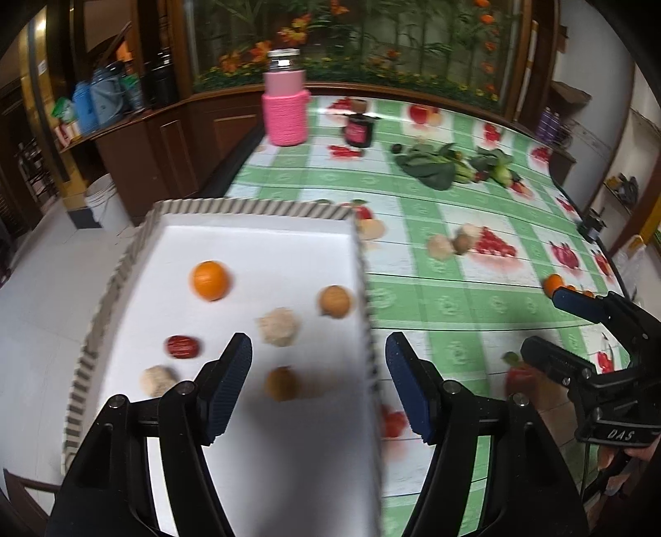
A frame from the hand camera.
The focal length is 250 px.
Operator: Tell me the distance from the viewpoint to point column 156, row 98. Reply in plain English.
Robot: Point column 156, row 98 has a depth from the camera of 0.889 meters.
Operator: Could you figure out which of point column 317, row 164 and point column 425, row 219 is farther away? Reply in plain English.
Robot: Given point column 317, row 164 and point column 425, row 219, the farther one from the lens is point column 317, row 164.
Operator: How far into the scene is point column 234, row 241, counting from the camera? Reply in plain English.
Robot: The distance from the camera to point column 234, row 241 is 0.260 meters.
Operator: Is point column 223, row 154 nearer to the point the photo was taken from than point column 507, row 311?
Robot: no
